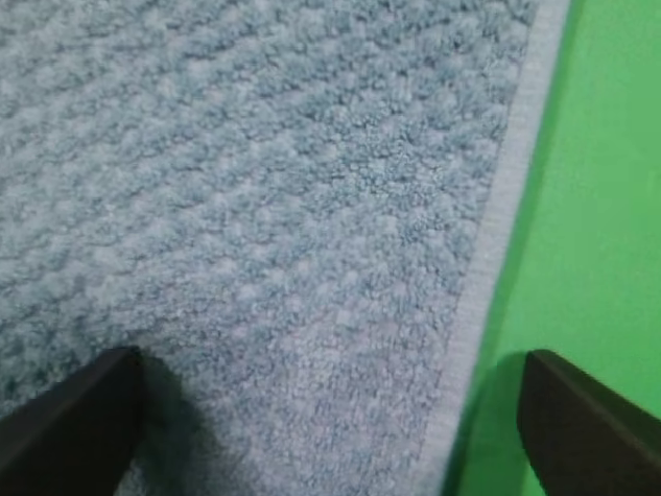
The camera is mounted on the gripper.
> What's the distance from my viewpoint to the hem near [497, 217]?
11.5 centimeters
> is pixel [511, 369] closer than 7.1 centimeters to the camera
No
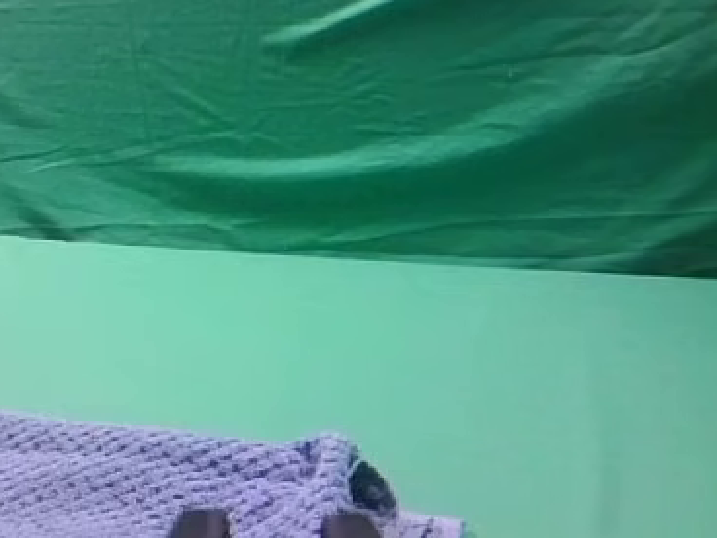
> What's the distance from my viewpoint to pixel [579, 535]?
49.1 centimeters
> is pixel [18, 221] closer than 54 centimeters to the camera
No
